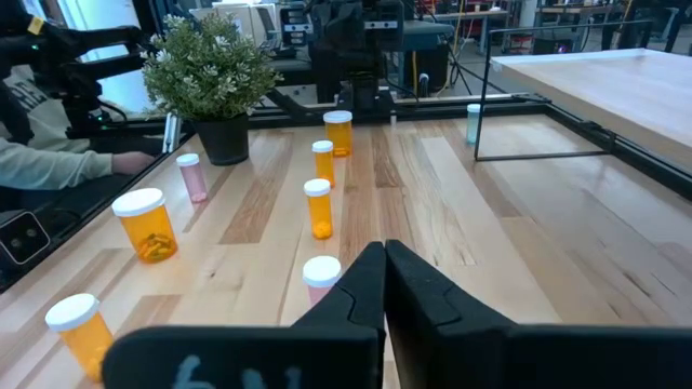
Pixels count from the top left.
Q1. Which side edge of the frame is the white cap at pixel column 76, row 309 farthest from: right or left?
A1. right

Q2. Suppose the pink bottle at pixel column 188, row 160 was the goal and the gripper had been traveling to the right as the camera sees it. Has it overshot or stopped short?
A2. overshot

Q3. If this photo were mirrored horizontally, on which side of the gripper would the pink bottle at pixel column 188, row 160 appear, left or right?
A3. right

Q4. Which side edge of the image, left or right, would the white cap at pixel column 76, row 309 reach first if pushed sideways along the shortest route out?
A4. left

